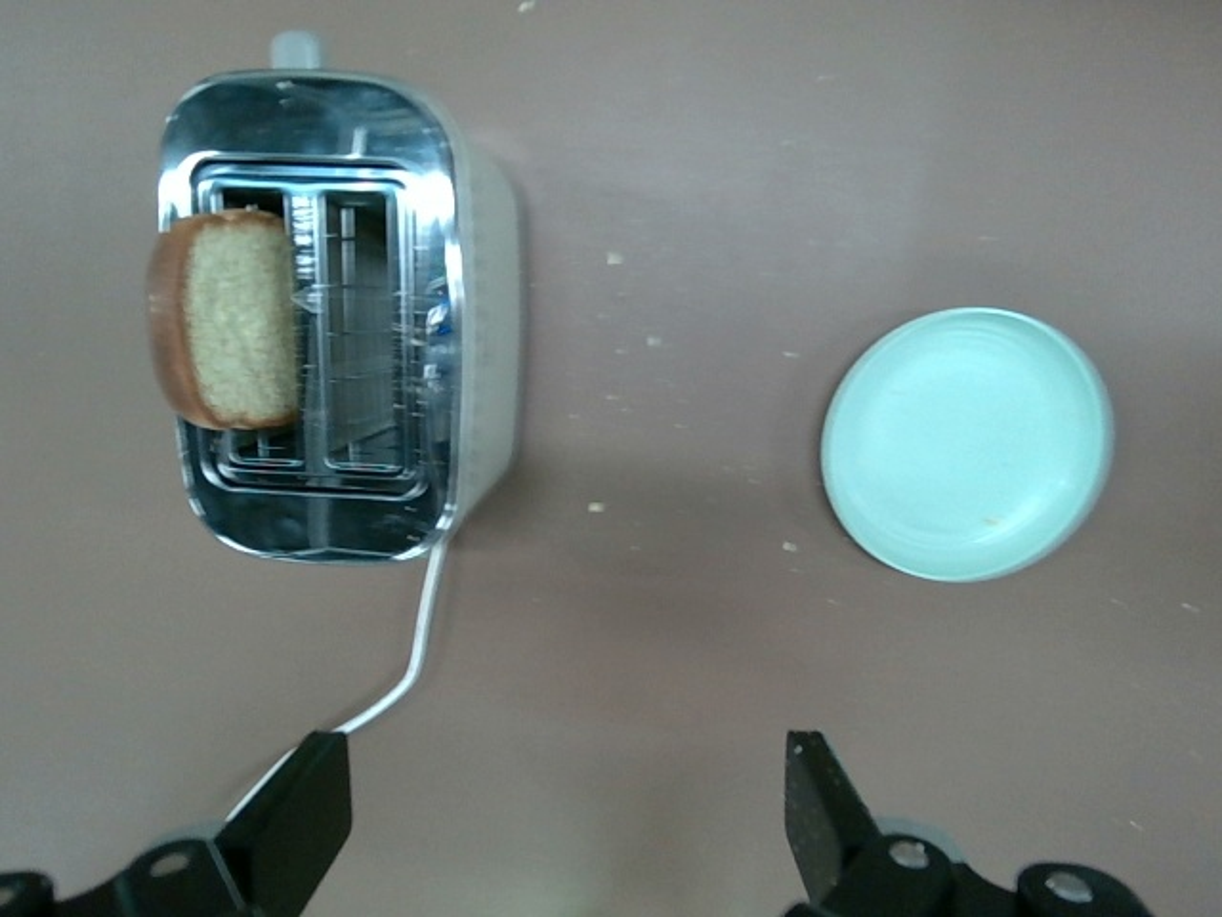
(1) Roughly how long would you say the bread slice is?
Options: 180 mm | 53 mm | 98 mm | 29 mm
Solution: 98 mm
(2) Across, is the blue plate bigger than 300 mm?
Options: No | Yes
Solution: No
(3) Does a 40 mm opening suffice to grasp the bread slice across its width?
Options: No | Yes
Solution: No
